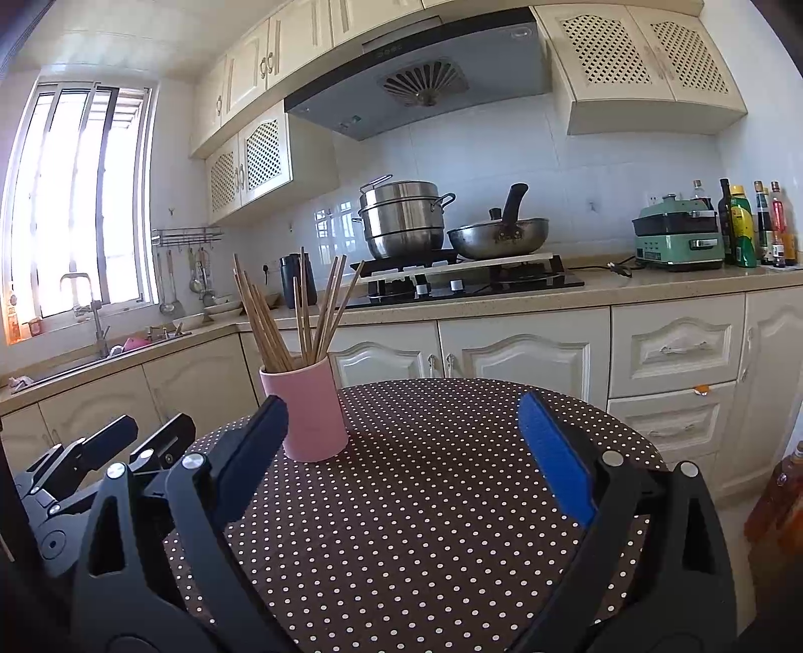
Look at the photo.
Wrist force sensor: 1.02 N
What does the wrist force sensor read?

The wrist force sensor reads 1.02 N.

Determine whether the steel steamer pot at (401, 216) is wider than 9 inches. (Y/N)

Y.

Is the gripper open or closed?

The gripper in front is open.

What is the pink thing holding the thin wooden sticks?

A cup-shaped holder

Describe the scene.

This is a kitchen with cream cabinets, a range hood and a stove with pots on it. In front is a round table with a dark polka-dot cover and a pink holder full of wooden sticks. A window and sink are on the left, and bottles stand on the counter at the right.

